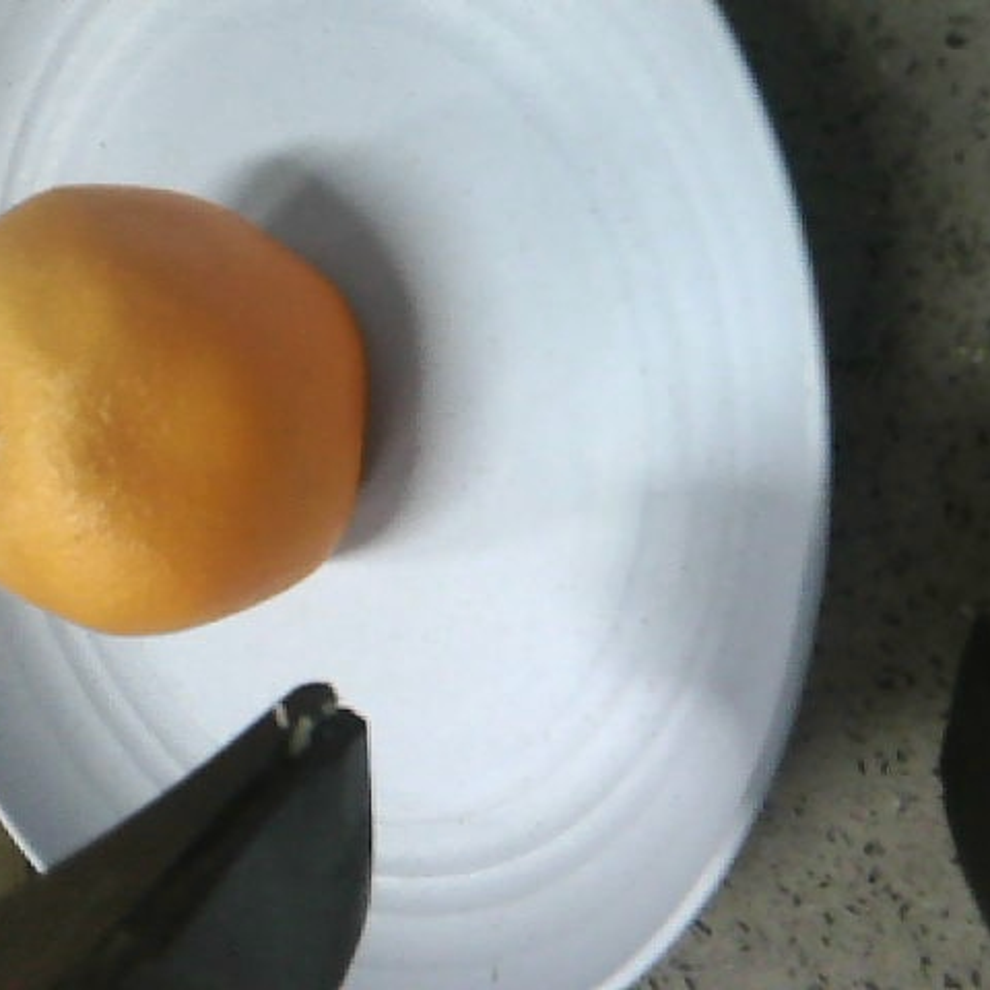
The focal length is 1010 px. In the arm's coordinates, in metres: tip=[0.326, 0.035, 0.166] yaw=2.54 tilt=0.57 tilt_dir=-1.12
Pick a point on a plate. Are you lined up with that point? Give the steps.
Plate: at (559, 609)
Spot straight below the gripper: (746, 687)
Offset right in the image: about -0.044 m
Offset up in the image: about 0.002 m
Image right, in the arm's axes = (cos(yaw), sin(yaw)) = (cos(2.54), sin(2.54)) = (-0.824, 0.566)
Image up, in the arm's axes = (-sin(yaw), cos(yaw)) = (-0.566, -0.824)
Move = offset right * image right + offset up * image up = -0.044 * (-0.824, 0.566) + 0.002 * (-0.566, -0.824) = (0.035, -0.027) m
New position = tip + move = (0.326, 0.035) + (0.035, -0.027) = (0.361, 0.008) m
Length of the move = sqrt(0.035^2 + (-0.027)^2) = 0.044 m
Lined up (within 0.02 m)? 0.044 >= 0.02, so no
